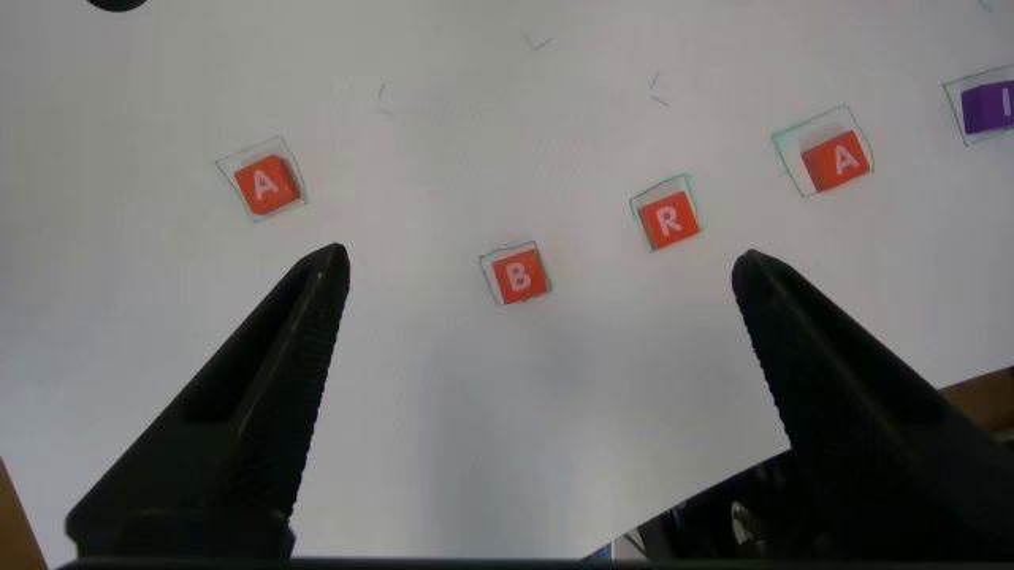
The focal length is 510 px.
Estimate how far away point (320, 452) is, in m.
0.35
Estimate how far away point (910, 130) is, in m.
0.35
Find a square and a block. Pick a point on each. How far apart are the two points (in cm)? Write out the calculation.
Square: at (826, 129), depth ≈ 34.6 cm
Block: at (835, 163), depth ≈ 33.2 cm
Gap across the image ≈ 2.7 cm
Depth gap = 34.6 - 33.2 = 1.4 cm
Straight-line distance = sqrt(gap across the image^2 + depth gap^2) = sqrt(2.7^2 + 1.4^2) = 3.0 cm
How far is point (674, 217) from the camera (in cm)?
33.4
